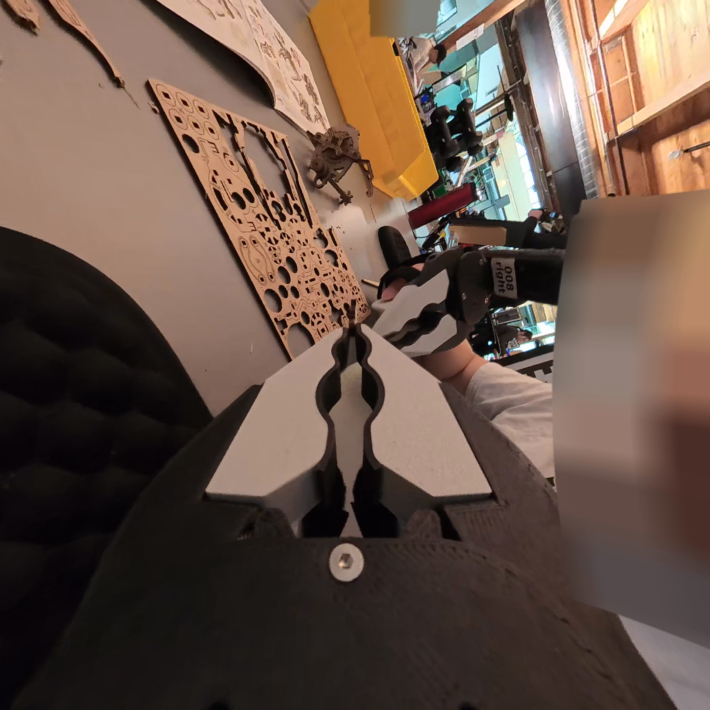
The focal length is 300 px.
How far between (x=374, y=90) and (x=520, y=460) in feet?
1.93

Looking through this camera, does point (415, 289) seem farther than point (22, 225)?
Yes

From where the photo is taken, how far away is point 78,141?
118 mm

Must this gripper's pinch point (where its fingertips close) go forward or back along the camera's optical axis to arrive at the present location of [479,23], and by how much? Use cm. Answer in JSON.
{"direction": "forward", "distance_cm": 447.2}

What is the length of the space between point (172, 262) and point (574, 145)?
689.4cm

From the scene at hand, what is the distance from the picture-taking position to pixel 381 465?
2.76 inches

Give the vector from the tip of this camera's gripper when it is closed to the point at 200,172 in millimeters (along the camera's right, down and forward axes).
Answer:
(-86, -88, 14)

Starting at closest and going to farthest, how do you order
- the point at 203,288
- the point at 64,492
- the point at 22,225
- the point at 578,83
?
the point at 64,492
the point at 22,225
the point at 203,288
the point at 578,83

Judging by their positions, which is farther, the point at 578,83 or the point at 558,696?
the point at 578,83

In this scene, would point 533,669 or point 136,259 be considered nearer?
point 533,669

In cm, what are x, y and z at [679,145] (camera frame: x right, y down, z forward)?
(413.3, -266.0, 379.0)

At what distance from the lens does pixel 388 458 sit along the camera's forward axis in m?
0.07

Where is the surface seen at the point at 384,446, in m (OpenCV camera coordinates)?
(0.007, 0.023, 0.075)

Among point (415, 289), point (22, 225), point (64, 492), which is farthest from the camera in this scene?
point (415, 289)

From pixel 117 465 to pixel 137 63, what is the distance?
19.9cm

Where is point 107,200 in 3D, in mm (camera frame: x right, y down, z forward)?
(-101, -63, 121)

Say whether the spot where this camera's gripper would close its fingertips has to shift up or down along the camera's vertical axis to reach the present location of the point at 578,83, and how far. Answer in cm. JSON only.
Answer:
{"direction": "up", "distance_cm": 389.4}

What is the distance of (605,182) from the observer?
15.164 feet

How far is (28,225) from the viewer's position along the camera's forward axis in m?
0.10

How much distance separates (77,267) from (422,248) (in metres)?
1.09

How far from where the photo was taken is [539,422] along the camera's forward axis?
15.93 inches

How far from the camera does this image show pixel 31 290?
0.08 metres

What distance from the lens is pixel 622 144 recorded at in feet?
14.49

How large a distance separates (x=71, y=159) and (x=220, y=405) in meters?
0.11

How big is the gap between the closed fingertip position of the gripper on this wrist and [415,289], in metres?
0.12

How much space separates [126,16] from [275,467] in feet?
0.80

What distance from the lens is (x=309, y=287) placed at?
23.8 centimetres
